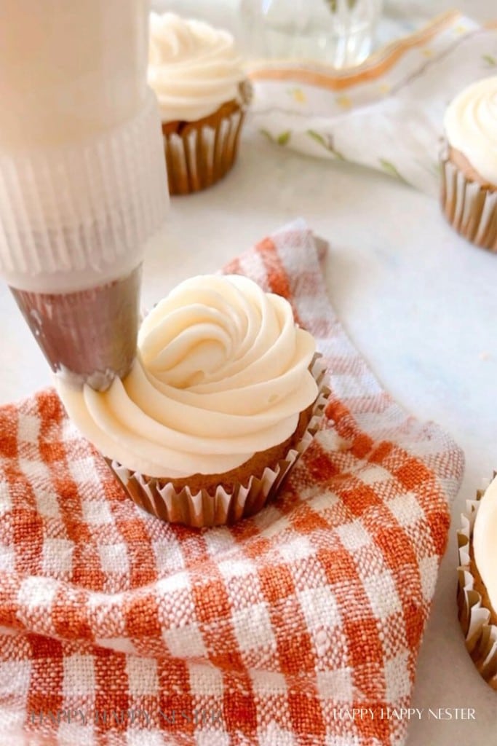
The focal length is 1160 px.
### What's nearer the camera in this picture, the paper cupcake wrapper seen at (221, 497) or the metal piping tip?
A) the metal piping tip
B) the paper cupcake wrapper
A

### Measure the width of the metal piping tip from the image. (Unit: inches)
1.0 inches

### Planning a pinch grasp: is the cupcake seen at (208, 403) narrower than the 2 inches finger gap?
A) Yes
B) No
B

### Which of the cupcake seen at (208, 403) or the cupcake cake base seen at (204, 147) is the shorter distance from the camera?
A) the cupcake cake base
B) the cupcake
B

